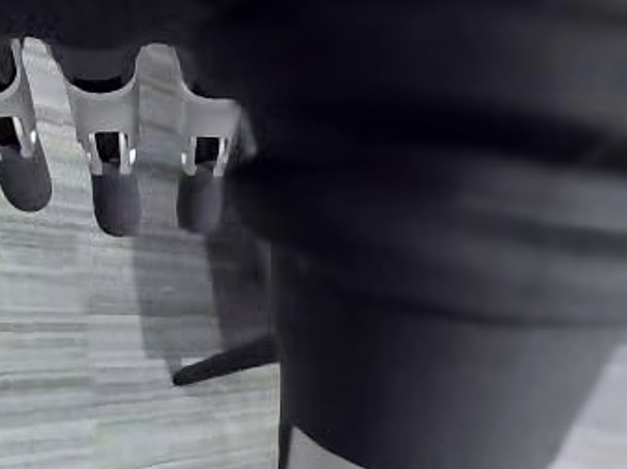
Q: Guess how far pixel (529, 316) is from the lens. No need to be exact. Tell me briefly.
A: The camera is separated from pixel (529, 316) by 6 centimeters.
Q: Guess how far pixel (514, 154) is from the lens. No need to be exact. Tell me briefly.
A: The camera is separated from pixel (514, 154) by 6 centimeters.
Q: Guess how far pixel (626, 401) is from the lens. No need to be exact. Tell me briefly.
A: The camera is separated from pixel (626, 401) by 80 centimeters.
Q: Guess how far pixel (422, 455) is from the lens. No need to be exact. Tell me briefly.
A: The camera is separated from pixel (422, 455) by 6 centimeters.
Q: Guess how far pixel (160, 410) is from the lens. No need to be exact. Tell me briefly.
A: The camera is separated from pixel (160, 410) by 73 centimeters.
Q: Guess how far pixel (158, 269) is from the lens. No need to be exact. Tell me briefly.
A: The camera is separated from pixel (158, 269) by 81 centimeters.
